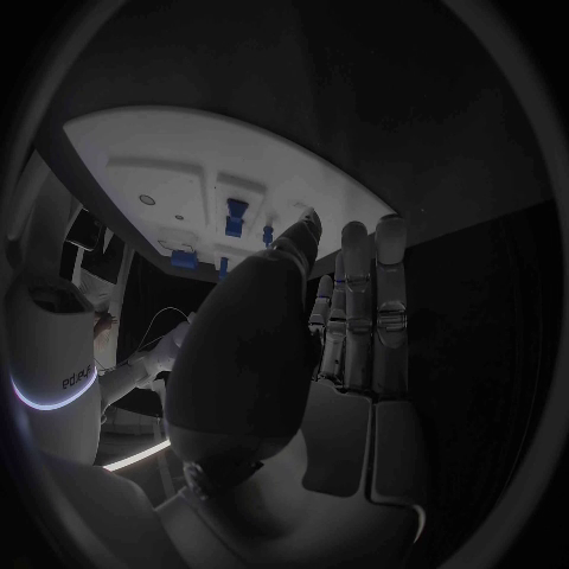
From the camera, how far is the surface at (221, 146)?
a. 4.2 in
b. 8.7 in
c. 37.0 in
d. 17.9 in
a
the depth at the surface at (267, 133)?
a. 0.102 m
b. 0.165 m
a
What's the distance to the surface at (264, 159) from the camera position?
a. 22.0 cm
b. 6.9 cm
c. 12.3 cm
c
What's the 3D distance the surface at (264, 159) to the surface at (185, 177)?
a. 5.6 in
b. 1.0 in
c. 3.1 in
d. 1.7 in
c
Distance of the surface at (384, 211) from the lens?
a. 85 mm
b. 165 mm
b
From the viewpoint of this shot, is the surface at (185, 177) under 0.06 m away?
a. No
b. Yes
a
